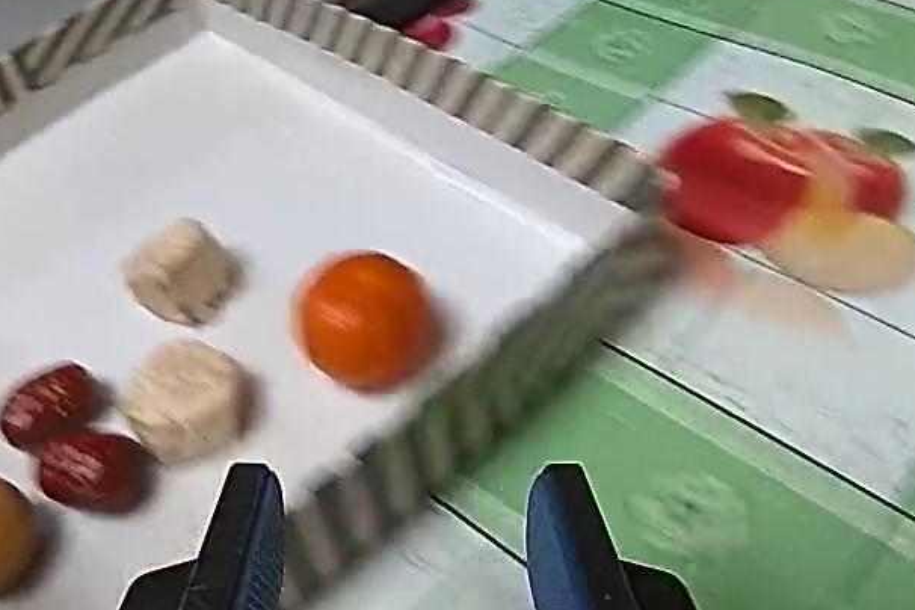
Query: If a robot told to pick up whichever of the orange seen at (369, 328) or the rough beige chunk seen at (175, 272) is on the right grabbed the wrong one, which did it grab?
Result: The rough beige chunk
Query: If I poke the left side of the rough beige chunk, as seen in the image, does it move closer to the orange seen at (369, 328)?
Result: Yes
